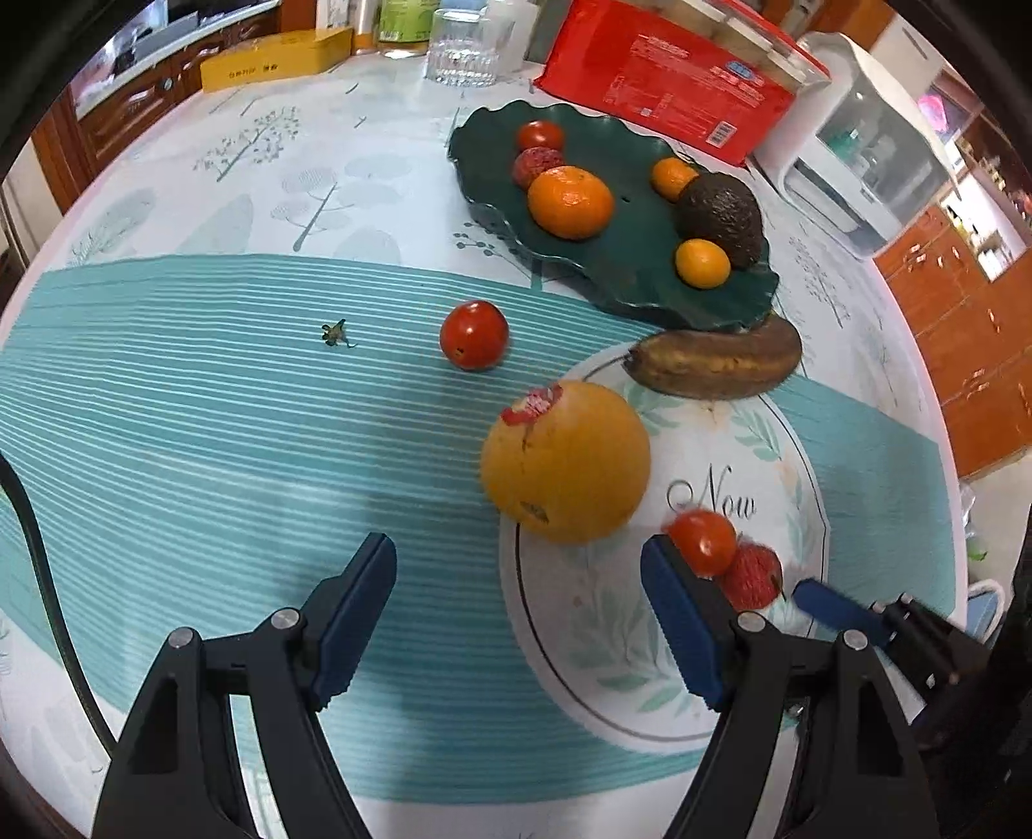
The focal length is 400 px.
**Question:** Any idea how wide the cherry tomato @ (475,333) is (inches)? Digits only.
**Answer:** 1.1

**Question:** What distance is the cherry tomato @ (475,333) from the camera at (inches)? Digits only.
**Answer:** 5.7

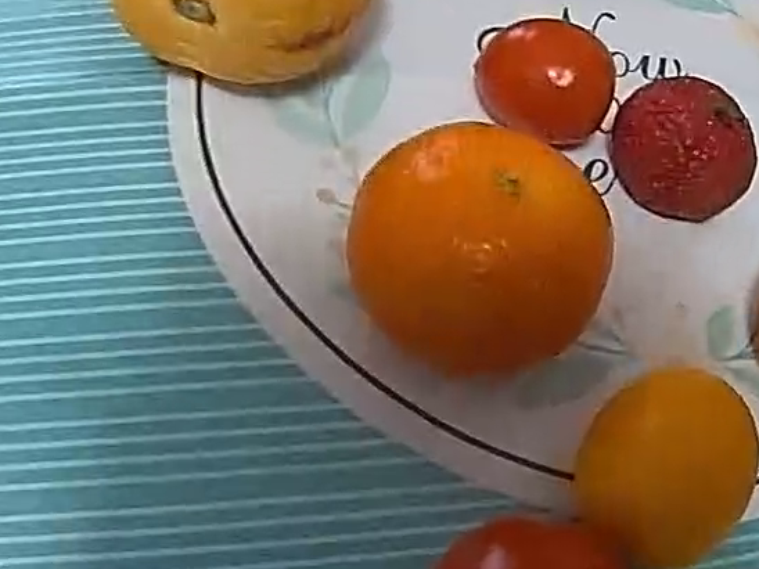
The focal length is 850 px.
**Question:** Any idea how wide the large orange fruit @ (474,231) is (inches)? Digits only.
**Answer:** 1.8

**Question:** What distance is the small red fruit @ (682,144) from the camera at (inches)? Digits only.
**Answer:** 6.4

